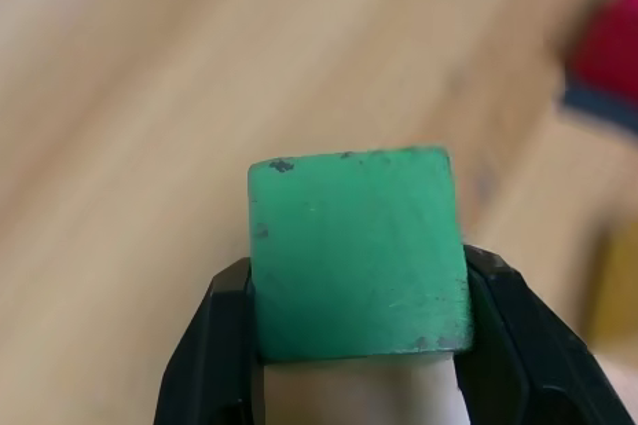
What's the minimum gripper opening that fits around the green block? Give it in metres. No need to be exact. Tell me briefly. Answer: The span of the green block from edge to edge is 0.04 m.
